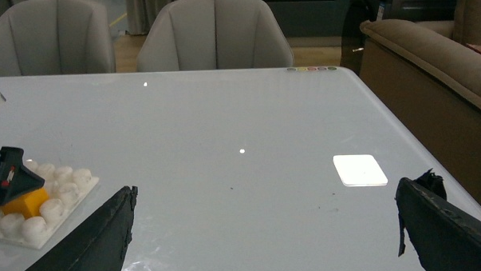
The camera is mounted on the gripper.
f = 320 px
Query: Sideways move to line up with the block seen at (25, 203), please.
Result: Best guess: 10.1in to the left.
Query: please estimate depth for the block seen at (25, 203)
Result: Somewhere near 15.3in.
Query: How far is the block seen at (25, 203) displaced vertically from the end effector's aim, in the end effector frame?
Result: Nudge it 8.5in down.
